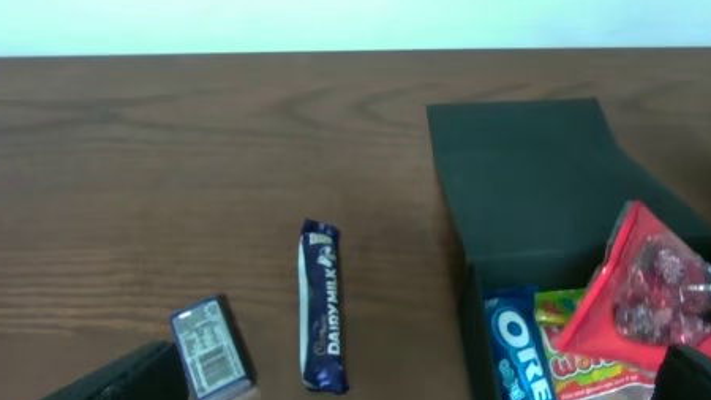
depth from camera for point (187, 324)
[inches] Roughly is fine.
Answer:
16 inches
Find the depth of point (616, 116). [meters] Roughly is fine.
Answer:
0.55 meters
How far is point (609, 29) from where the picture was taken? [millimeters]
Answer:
627 millimeters
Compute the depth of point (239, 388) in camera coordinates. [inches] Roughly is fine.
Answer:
16 inches
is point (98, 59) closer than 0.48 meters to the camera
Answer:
nope
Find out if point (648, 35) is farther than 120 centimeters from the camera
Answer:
nope
